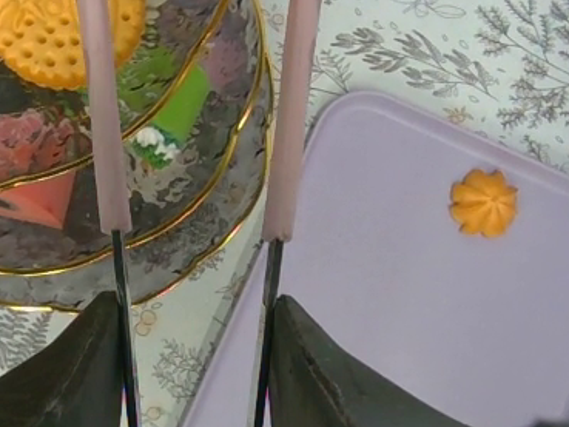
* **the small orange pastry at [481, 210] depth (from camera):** 16.2 in
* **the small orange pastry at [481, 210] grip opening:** 1.5 in
